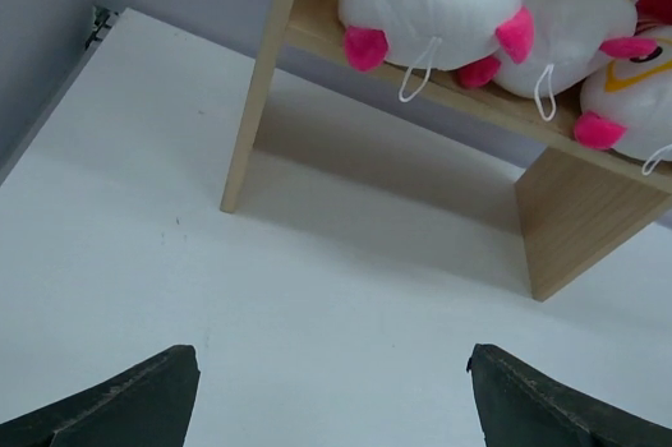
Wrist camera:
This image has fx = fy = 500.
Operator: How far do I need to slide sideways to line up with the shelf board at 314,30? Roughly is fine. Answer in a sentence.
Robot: The TCP must translate sideways to align with the shelf board, by 2 centimeters to the left.
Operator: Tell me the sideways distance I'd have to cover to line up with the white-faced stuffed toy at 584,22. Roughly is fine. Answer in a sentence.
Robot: Seen from the wrist camera, the white-faced stuffed toy at 584,22 is offset from the fingertips by 17 centimeters to the right.
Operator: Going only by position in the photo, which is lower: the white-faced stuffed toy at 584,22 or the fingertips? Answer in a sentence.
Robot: The fingertips are lower in the photo.
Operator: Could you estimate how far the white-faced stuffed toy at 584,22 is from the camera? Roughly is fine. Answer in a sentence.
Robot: The camera's distance to the white-faced stuffed toy at 584,22 comes out to 34 centimeters.
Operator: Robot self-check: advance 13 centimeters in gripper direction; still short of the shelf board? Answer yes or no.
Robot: yes
